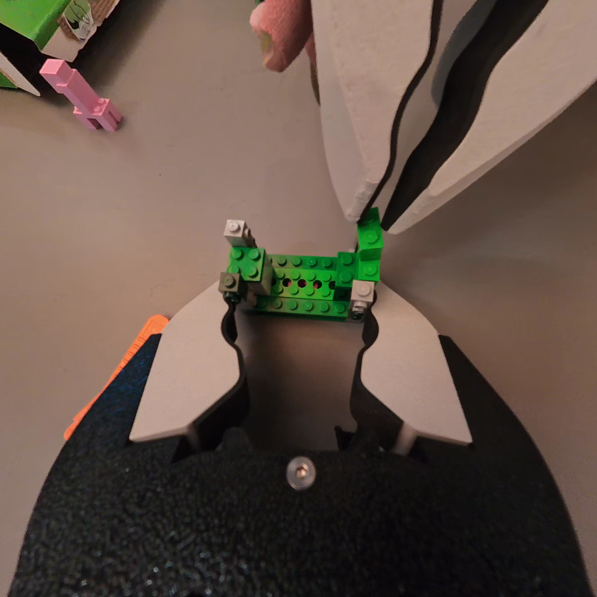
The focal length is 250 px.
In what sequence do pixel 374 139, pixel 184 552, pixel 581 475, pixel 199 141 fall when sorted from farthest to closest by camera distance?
1. pixel 199 141
2. pixel 581 475
3. pixel 374 139
4. pixel 184 552

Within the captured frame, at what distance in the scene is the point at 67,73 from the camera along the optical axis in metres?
0.166

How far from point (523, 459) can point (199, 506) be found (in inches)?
2.69

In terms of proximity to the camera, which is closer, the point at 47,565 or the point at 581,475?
the point at 47,565

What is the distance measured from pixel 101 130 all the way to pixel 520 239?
305mm

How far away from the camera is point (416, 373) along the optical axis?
75mm

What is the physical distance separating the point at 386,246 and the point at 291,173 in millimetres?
82

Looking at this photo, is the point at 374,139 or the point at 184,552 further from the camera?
the point at 374,139

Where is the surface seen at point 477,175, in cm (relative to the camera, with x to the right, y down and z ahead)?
(4.9, -3.4, 6.9)

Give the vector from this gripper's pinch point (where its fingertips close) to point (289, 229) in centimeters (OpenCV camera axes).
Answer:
(-0.7, -3.5, 1.6)

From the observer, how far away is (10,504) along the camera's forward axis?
0.127 meters

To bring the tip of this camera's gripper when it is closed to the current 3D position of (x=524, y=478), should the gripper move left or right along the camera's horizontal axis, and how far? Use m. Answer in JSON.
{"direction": "right", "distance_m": 0.046}

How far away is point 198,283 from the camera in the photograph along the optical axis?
154 mm

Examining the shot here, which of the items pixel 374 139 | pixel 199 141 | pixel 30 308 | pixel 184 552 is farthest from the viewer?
pixel 199 141

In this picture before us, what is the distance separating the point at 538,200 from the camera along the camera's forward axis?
0.152 metres

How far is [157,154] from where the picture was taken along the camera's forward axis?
0.612ft

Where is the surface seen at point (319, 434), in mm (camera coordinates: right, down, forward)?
(10, 68, 126)

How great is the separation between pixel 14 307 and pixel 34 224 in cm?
6.0

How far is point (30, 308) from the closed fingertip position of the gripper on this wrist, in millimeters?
171

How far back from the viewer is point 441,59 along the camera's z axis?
0.084 meters

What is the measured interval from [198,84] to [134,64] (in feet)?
0.226

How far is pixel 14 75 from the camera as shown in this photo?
19.0 cm

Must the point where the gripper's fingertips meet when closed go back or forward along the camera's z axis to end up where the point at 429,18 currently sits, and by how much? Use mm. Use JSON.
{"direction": "back", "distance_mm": 96}

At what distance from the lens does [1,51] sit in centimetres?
18.1

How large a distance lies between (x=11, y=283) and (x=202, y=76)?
20.8cm

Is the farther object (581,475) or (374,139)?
(581,475)

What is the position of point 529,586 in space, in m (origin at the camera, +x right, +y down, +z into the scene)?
(0.034, 0.043, 0.037)
